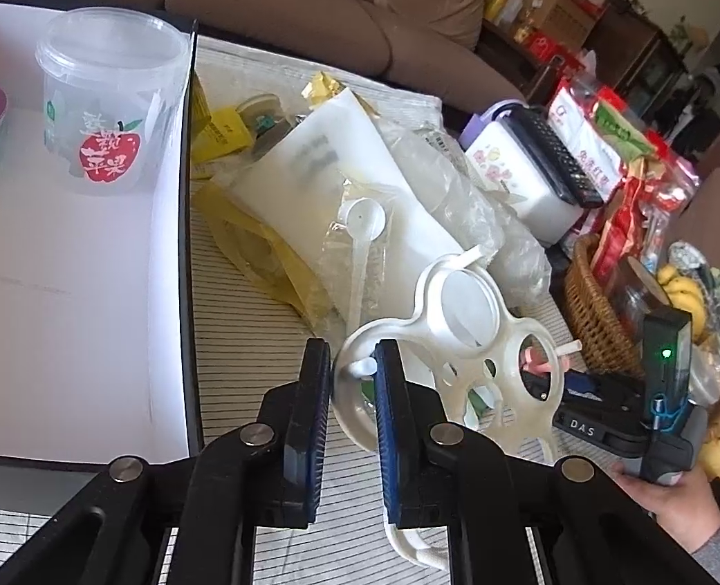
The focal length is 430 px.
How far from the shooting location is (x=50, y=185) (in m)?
0.25

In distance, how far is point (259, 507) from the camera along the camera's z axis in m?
0.07

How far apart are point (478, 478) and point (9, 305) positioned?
25.6 centimetres

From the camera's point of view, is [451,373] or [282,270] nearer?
[451,373]

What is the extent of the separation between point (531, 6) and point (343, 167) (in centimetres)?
208.9

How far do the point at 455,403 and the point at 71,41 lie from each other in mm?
291

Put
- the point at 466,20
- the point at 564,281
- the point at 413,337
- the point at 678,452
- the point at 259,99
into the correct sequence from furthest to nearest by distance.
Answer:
the point at 466,20 → the point at 564,281 → the point at 259,99 → the point at 678,452 → the point at 413,337

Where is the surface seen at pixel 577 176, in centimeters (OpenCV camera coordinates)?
(28.0, -14.1, 48.3)

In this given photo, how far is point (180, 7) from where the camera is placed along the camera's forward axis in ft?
2.44

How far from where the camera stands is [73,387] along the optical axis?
19.0 cm

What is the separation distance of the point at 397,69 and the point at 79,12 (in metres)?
1.00

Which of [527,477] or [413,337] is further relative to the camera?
[413,337]

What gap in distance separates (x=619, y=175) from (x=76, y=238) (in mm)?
588

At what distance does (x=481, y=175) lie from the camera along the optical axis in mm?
567

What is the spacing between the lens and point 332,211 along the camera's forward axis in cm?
26.5

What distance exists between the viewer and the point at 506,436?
0.514 feet

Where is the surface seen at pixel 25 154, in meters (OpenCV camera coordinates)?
(-0.261, -0.099, 0.245)

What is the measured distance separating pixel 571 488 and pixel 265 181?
0.24 metres

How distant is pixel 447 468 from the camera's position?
0.249ft

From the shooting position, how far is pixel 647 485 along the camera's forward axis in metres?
0.24

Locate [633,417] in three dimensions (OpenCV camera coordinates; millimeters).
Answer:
(200, 98, 261)

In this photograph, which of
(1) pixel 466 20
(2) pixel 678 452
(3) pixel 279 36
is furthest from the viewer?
(1) pixel 466 20

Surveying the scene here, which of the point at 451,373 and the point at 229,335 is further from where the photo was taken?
the point at 229,335
